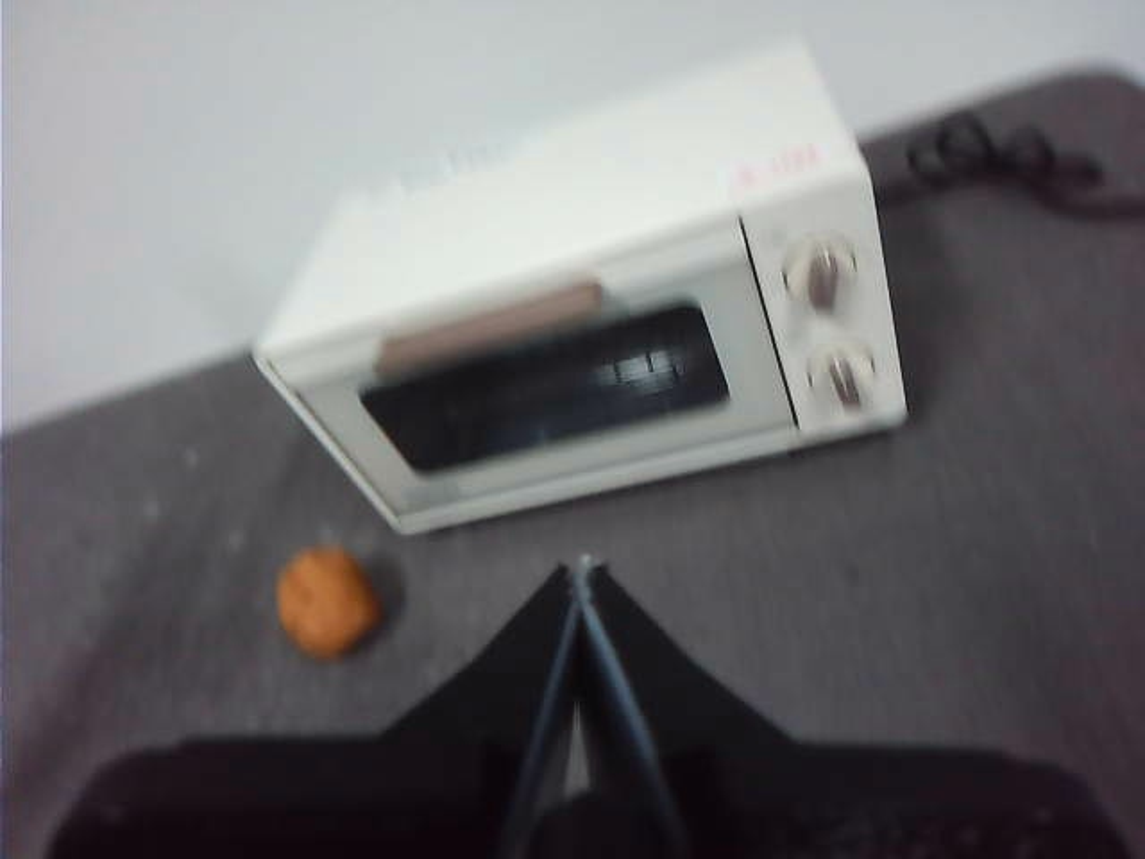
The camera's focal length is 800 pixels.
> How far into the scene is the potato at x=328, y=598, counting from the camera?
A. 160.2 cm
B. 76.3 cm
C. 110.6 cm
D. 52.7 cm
D. 52.7 cm
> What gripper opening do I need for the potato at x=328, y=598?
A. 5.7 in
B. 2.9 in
B. 2.9 in
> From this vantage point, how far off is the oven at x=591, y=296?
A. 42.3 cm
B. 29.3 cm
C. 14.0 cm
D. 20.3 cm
A. 42.3 cm
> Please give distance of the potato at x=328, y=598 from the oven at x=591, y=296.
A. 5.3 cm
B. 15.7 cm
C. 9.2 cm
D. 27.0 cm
D. 27.0 cm
